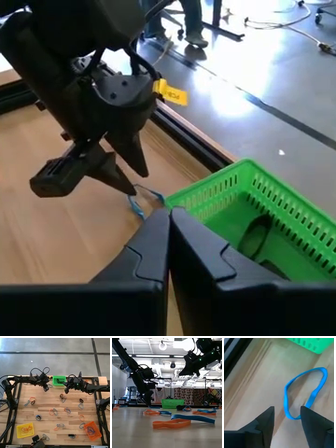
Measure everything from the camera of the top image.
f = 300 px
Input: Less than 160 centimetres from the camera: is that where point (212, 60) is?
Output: no
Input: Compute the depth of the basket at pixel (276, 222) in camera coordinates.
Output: 32.8 centimetres, roughly.
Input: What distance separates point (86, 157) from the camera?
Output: Roughly 28.2 centimetres from the viewpoint.
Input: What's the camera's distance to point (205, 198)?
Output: About 32.2 centimetres from the camera.
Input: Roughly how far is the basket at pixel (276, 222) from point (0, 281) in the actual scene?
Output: 29.0 centimetres
